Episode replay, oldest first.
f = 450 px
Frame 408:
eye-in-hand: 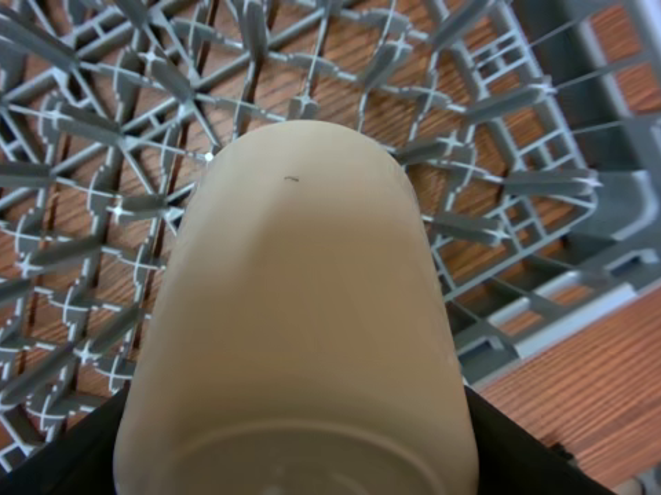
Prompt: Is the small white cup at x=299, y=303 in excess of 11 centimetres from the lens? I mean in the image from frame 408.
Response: No.

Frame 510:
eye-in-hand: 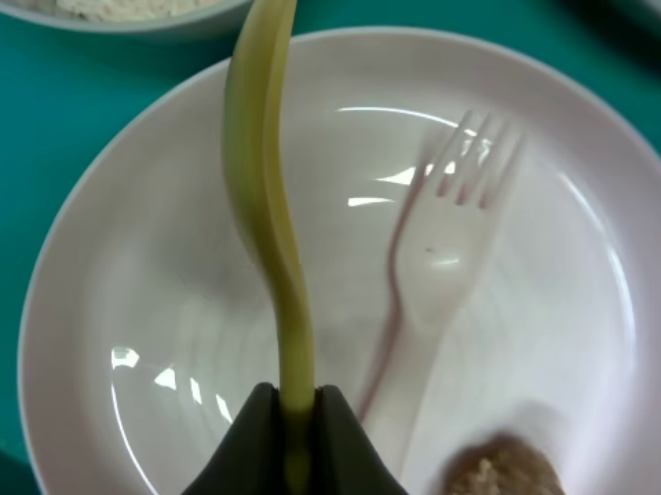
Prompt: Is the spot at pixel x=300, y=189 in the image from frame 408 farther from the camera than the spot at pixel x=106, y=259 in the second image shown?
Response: No.

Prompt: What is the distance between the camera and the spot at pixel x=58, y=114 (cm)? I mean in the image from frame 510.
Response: 12.3

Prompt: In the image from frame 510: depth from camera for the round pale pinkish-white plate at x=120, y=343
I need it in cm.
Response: 12.8

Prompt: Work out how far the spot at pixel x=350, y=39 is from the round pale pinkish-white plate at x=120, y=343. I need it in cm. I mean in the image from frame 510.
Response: 10.5

